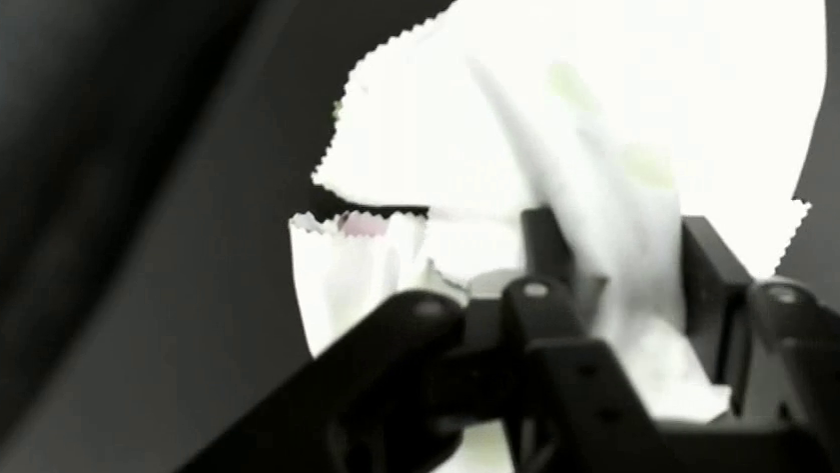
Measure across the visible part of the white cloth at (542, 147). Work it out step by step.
True span ≈ 12.2 cm
Opposite edges: (338, 110), (792, 194)
Span in the image = √((792 - 338)² + (194 - 110)²) = 462 px
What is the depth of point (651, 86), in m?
0.178
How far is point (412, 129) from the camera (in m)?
0.185
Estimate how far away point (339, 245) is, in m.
0.195
